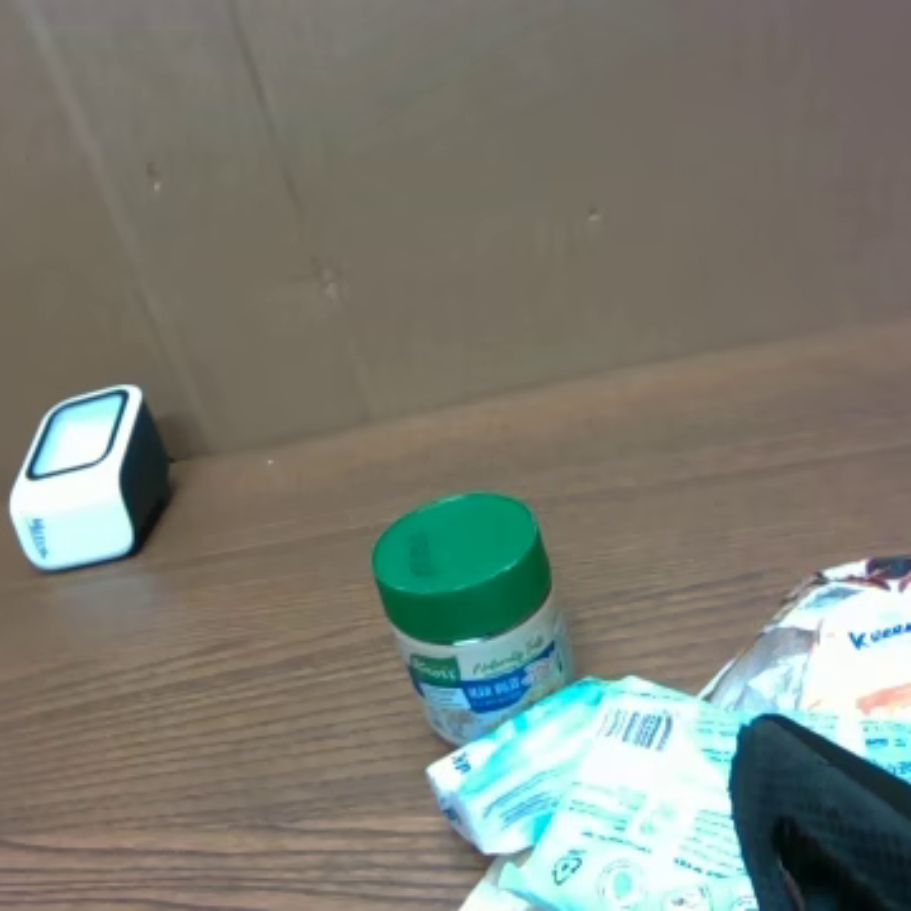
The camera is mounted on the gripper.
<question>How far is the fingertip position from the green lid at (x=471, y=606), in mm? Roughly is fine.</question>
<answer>Close to 197 mm.</answer>
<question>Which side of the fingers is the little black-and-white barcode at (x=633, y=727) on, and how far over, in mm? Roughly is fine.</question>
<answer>From here, 86 mm to the right.</answer>
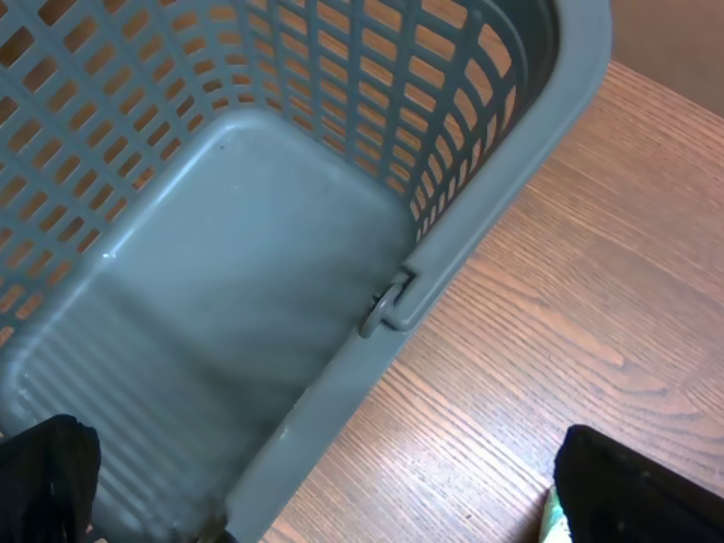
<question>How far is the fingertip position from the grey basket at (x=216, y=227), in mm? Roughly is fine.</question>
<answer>Close to 367 mm.</answer>
